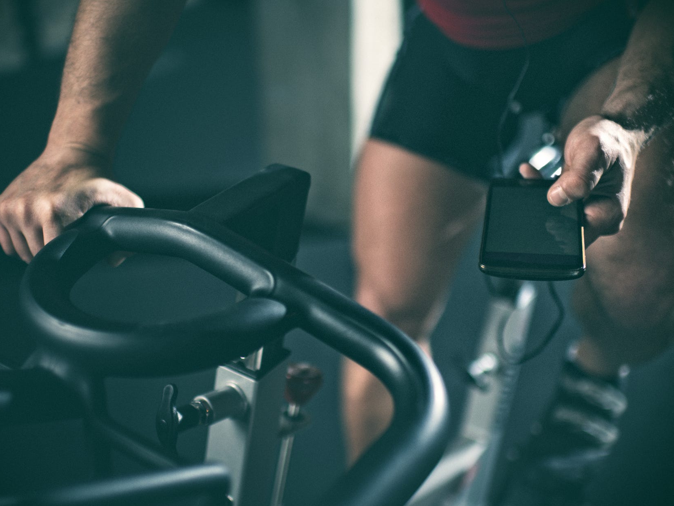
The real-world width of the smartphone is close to 8cm.
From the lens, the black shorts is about 90cm away.
